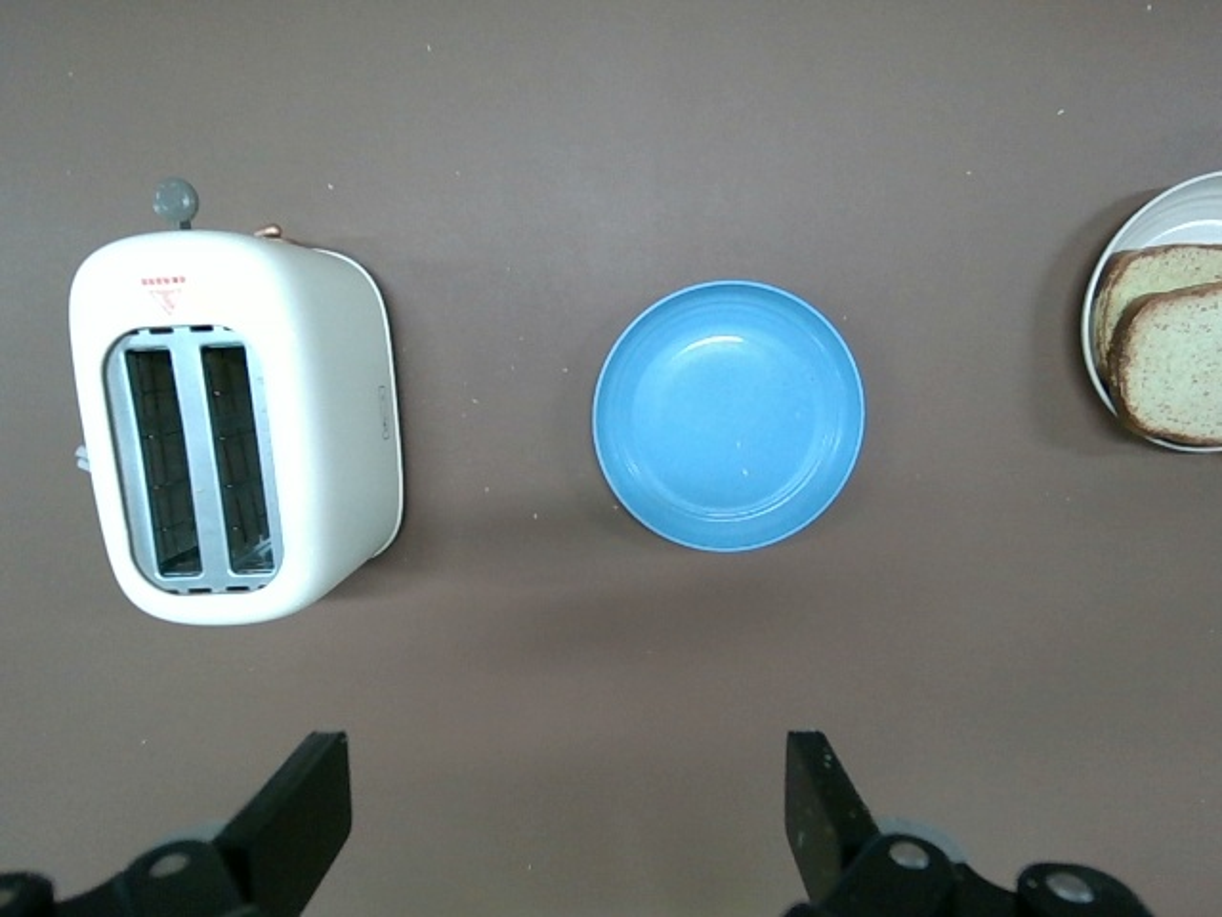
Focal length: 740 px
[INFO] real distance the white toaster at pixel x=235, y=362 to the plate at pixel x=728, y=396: 12.9 inches.
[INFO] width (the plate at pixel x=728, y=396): 7.8 inches.
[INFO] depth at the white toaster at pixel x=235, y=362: 16.5 inches.
